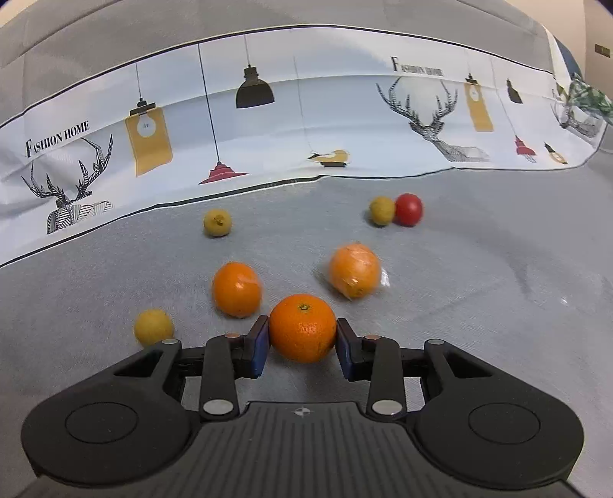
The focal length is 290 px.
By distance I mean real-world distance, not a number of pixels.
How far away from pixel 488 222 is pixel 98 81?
549mm

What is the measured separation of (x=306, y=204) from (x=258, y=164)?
126 mm

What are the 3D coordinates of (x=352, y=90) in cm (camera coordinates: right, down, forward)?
(7.7, -26.2, 39.3)

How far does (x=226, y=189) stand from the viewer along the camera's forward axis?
0.324m

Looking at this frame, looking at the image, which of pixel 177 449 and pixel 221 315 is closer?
pixel 177 449

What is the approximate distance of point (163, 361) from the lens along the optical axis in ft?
0.249

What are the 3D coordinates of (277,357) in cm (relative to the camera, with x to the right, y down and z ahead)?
(-1.5, 5.9, 16.0)

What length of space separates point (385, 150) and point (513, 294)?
283 mm

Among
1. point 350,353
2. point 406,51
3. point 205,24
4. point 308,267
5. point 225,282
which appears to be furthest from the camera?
point 406,51

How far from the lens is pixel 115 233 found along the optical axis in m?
0.270

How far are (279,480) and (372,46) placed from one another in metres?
0.517

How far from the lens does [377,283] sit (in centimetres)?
19.6

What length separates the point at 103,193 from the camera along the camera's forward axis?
1.096 feet

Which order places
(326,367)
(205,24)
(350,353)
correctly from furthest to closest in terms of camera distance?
(205,24) → (326,367) → (350,353)

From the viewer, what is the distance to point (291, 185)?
0.321 m

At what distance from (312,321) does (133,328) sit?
0.138 m

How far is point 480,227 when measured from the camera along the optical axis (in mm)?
253

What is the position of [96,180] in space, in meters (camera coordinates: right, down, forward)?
(-0.313, -0.116, 0.340)

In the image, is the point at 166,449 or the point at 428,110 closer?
the point at 166,449

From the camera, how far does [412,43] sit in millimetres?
381

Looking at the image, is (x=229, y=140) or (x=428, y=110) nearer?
(x=229, y=140)

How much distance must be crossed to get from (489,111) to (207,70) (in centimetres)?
54.8

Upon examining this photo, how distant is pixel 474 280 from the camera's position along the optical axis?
199mm
